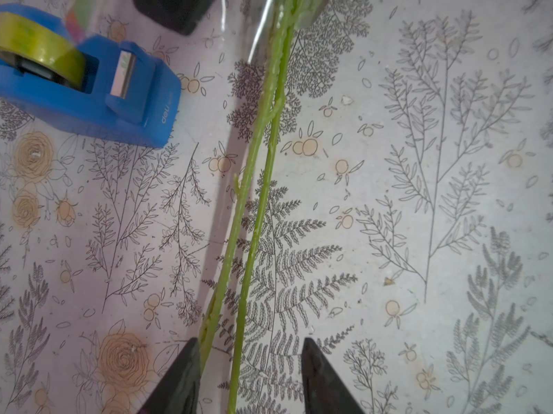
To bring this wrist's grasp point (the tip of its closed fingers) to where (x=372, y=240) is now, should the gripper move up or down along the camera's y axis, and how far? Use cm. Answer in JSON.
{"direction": "up", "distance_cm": 3.3}

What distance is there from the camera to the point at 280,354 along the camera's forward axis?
14.7 cm

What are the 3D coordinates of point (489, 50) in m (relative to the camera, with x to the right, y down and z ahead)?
(0.125, -0.087, 0.154)

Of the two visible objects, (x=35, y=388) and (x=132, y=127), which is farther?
(x=35, y=388)

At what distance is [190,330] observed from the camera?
152 mm

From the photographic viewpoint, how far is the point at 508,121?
15.0cm

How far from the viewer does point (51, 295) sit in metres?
0.161

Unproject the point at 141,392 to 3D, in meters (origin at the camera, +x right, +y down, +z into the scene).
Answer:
(-0.095, 0.123, 0.151)

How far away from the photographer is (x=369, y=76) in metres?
0.157

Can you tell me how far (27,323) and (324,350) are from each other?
22.7 cm

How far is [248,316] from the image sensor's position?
0.495ft

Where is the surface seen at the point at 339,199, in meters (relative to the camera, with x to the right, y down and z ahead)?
(0.039, -0.004, 0.152)

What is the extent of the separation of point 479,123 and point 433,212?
56 millimetres

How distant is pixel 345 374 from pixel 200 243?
0.120 meters

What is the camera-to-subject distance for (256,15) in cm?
16.5

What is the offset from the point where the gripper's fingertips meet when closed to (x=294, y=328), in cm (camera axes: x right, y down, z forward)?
(2.1, 2.0, 5.5)

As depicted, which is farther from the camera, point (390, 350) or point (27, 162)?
point (27, 162)

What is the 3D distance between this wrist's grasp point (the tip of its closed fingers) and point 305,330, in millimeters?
64

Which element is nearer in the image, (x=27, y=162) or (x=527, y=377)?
(x=527, y=377)

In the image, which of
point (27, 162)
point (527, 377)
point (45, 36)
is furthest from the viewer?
point (27, 162)

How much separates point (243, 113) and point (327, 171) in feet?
0.225

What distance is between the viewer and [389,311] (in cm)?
14.6

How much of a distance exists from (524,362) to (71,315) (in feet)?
0.962

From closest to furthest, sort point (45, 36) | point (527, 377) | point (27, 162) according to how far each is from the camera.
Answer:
point (45, 36) < point (527, 377) < point (27, 162)

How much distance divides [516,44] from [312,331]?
7.90 inches

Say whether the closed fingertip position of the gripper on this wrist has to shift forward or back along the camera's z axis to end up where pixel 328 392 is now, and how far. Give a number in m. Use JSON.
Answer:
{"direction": "back", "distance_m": 0.028}

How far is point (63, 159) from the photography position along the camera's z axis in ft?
0.552
